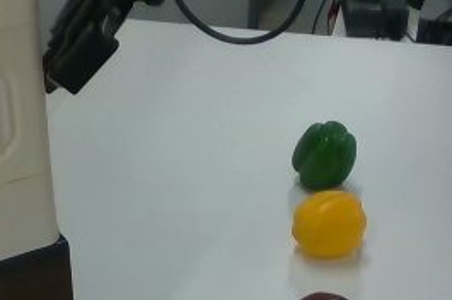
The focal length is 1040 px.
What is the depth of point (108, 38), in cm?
83.4
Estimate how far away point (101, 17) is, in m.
0.85
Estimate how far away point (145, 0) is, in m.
0.85
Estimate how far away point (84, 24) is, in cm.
86.5
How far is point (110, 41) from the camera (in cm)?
83.5
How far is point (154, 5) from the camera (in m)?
0.86
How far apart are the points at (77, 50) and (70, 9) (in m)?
0.06
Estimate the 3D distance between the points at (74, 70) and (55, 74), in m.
0.03
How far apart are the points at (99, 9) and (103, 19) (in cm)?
0.9
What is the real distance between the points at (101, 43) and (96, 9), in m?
0.04
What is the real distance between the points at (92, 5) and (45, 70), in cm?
7.2
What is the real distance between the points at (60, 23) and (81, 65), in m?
0.07
